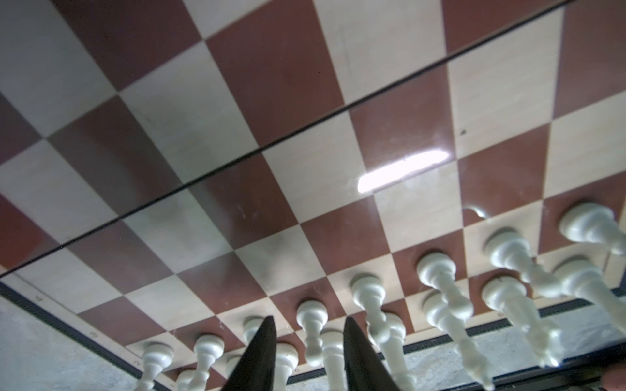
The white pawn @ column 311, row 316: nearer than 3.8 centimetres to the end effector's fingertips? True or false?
true
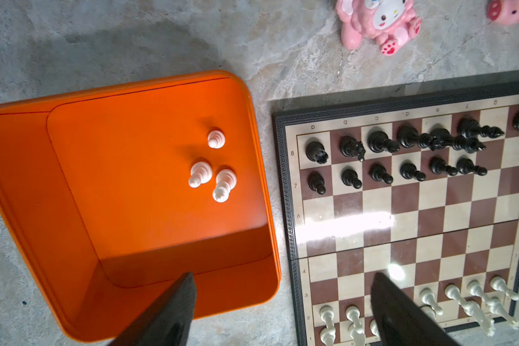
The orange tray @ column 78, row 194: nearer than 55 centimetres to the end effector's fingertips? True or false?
true
